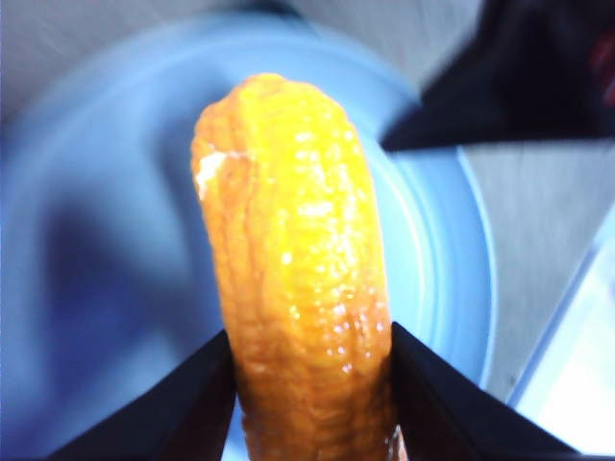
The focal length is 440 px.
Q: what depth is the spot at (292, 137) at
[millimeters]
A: 102
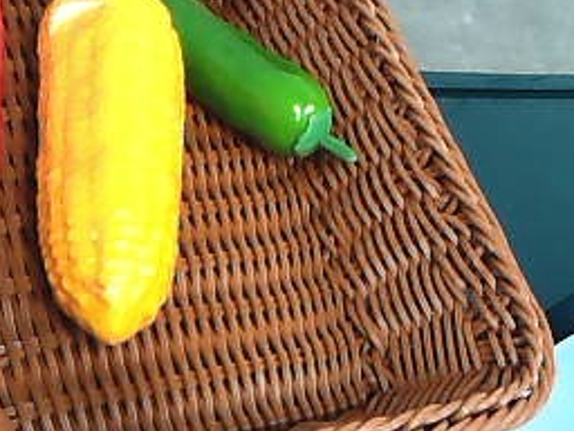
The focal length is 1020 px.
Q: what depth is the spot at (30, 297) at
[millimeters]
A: 339
